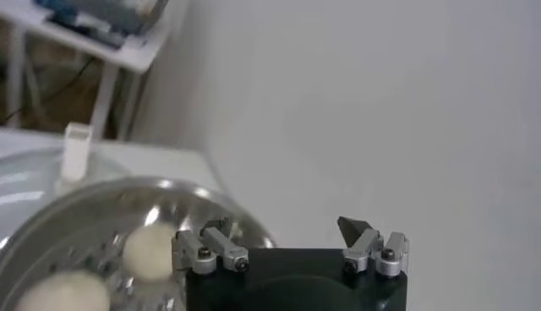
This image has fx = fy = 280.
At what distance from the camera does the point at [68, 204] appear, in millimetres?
313 millimetres
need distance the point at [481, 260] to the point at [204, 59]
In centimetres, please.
102.5 centimetres
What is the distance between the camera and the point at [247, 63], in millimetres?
851 millimetres
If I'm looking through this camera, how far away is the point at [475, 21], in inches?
15.5 inches
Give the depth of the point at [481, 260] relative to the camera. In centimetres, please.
37.0 centimetres
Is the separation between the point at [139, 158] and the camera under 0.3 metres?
no
